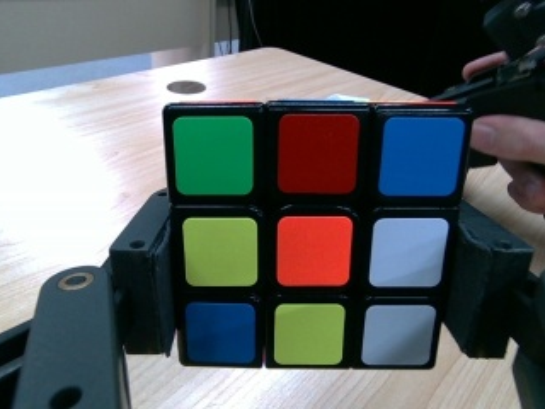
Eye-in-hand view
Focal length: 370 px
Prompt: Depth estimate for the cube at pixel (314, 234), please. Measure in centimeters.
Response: The depth is 8.1 centimeters.

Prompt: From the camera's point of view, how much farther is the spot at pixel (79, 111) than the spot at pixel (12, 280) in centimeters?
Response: Approximately 18.2 centimeters.

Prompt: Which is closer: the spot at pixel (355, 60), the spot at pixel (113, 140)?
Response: The spot at pixel (113, 140), it seems.

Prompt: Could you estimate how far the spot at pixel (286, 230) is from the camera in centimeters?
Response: Depth: 8.1 centimeters.

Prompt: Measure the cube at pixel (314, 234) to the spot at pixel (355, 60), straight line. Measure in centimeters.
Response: My estimate is 119.4 centimeters.

